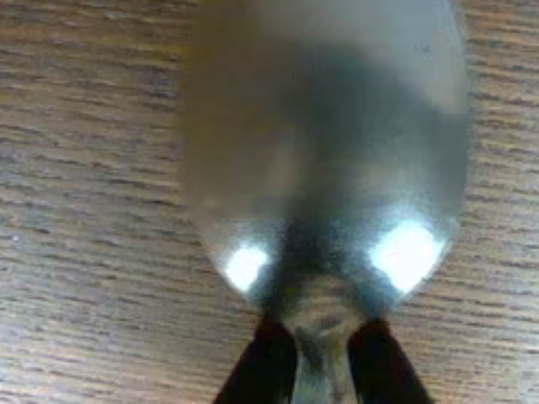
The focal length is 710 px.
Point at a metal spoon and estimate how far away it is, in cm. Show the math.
Pixel: (324, 114)
Opposite edges: (186, 186), (463, 186)
Span in the image = 463 - 186 = 277 px
Real span ≈ 3.1 cm
Distance = focal length * real span / span in the image = 710 * 3.1 / 277 = 7.9 cm
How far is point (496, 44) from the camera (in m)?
0.075
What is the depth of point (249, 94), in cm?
7.3
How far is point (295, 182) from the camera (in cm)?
7.5
